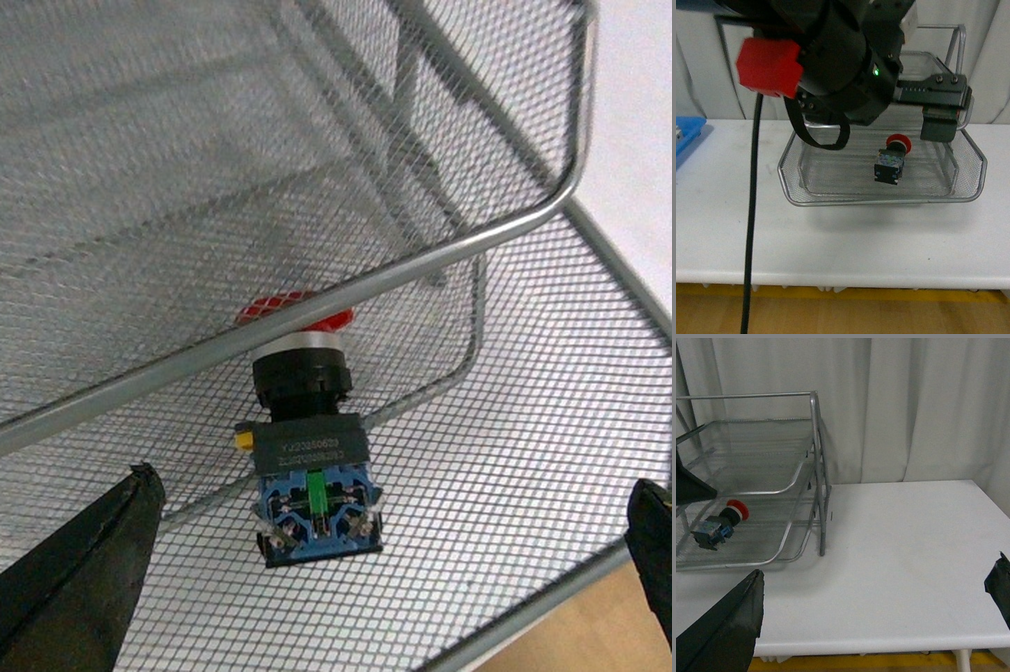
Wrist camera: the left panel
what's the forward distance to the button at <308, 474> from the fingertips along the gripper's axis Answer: 0.048 m
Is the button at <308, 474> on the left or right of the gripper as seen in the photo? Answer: Left
